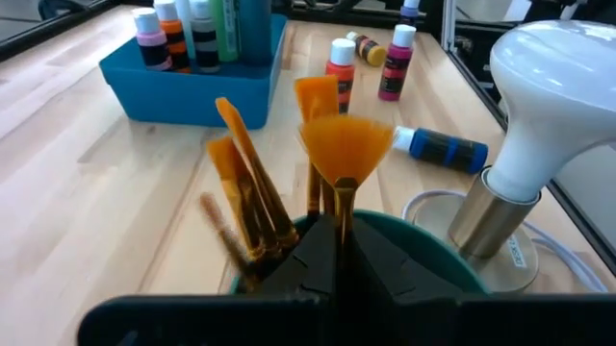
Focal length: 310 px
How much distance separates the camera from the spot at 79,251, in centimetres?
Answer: 23 centimetres
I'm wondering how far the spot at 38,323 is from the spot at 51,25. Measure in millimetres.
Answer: 557 millimetres
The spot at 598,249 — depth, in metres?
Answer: 0.33 metres
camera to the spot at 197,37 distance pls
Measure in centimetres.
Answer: 46 centimetres
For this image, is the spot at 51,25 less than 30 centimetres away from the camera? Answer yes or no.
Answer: no
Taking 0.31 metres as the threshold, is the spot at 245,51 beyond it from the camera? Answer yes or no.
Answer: yes
